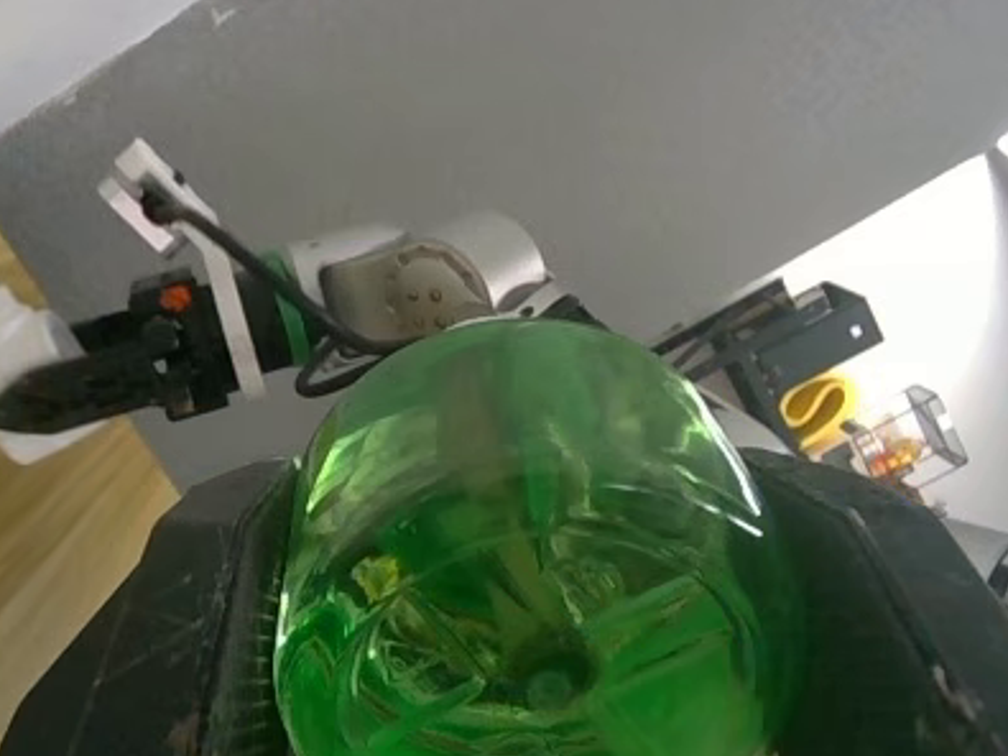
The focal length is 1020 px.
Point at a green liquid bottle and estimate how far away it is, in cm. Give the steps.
Position in the image: (542, 619)
Edge pixels: (288, 567), (800, 624)
Span in pixels = sqrt((800 - 288)^2 + (624 - 567)^2) = 515 px
True span ≈ 4.1 cm
Depth = focal length * true span / span in pixels = 1020 * 4.1 / 515 = 8.1 cm
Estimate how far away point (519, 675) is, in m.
0.08
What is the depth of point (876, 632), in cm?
6.8
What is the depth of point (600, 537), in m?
0.08
